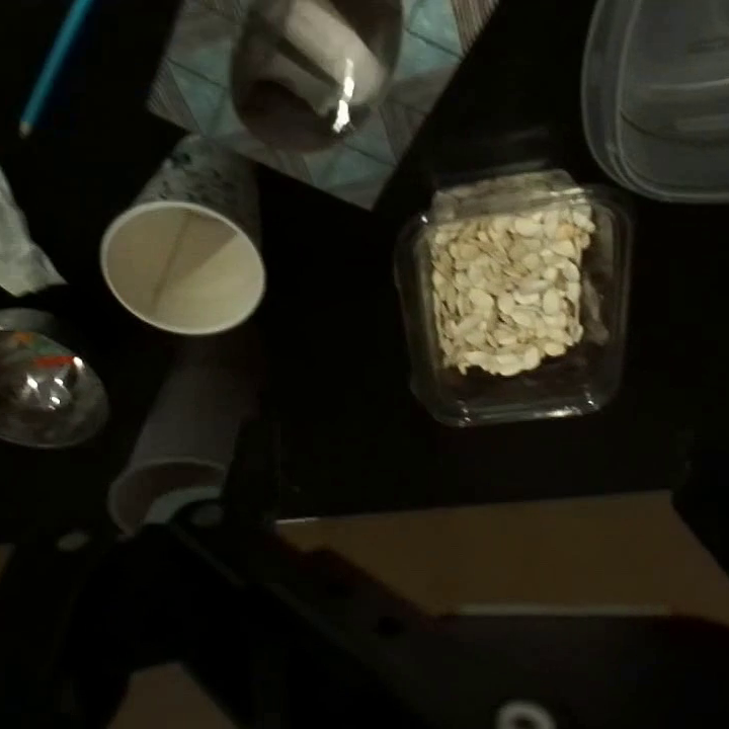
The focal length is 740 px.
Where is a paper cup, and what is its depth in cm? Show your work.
Pixel: (182, 266)
Opposite edges: (139, 318), (254, 183)
Span in pixels = √((254 − 139)² + (318 − 183)²) = 177 px
Physical span ≈ 10.5 cm
Distance from the camera = focal length × physical span ÷ span in pixels = 740 × 10.5 ÷ 177 = 43.9 cm
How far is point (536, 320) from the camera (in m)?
0.54
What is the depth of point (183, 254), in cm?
47.2
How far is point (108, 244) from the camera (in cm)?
39.6
